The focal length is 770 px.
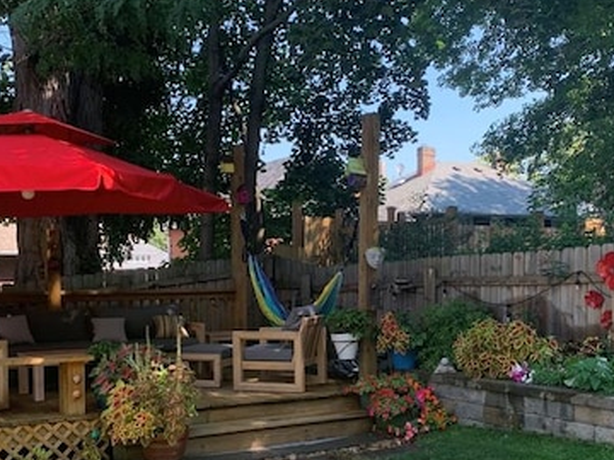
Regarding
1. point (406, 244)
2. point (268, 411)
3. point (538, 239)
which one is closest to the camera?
point (268, 411)

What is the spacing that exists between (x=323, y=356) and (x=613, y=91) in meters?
8.54

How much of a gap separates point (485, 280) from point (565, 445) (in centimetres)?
252

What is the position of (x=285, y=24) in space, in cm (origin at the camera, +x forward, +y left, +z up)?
(1109, 30, 284)

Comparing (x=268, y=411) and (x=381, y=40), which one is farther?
(x=381, y=40)

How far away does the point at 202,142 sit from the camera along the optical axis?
1301 centimetres

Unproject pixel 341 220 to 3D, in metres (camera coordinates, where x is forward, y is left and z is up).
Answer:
(11.52, -0.52, 0.13)

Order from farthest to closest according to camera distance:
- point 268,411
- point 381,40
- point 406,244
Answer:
1. point 381,40
2. point 406,244
3. point 268,411

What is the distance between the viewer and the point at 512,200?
77.9ft

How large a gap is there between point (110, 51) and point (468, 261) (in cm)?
519

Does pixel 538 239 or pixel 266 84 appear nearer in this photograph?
pixel 538 239

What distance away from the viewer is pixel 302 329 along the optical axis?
676 centimetres

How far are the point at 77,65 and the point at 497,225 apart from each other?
5.58m

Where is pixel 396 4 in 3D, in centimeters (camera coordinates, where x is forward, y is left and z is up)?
(1152, -129, 324)

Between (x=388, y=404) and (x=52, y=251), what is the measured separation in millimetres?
4421

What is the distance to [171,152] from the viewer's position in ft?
42.5

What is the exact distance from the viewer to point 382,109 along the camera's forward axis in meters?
13.0

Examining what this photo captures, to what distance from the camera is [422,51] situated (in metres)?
11.8

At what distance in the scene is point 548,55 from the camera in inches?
502

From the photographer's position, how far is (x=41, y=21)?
367 inches

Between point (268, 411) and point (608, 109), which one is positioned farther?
point (608, 109)

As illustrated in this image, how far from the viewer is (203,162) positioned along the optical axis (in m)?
11.8

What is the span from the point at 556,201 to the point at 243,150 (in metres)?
4.76
